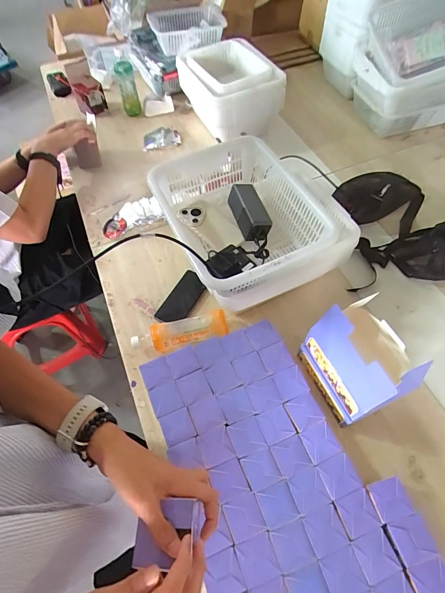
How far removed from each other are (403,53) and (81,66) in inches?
44.34

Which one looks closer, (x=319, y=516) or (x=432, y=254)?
(x=319, y=516)

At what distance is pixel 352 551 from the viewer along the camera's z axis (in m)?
0.547

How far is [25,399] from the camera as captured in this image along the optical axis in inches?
14.72

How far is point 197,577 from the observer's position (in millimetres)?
313

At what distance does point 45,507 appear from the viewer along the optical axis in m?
0.315

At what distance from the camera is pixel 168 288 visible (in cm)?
89.0

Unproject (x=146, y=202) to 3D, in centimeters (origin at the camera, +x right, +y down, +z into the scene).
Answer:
(-23.2, -29.0, 103.6)

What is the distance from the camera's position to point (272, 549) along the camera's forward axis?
0.550m

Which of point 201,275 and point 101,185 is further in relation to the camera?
point 101,185

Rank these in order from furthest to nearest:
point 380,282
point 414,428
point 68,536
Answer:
point 380,282, point 414,428, point 68,536

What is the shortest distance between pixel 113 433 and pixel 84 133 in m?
0.986

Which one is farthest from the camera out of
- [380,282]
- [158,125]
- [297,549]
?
[158,125]

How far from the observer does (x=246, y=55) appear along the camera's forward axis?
1089mm

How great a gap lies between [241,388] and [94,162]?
2.996 feet

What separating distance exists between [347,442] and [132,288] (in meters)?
0.627

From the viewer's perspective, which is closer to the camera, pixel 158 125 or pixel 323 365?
pixel 323 365

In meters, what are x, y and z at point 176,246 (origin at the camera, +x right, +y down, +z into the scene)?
(-0.127, -0.138, 0.924)

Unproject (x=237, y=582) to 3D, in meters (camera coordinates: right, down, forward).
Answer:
(0.023, 0.450, 0.530)

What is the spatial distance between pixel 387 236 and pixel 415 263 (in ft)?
0.376

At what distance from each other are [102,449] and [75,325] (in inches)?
46.71

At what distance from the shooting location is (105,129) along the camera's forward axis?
1.333m

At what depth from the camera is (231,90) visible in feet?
3.440
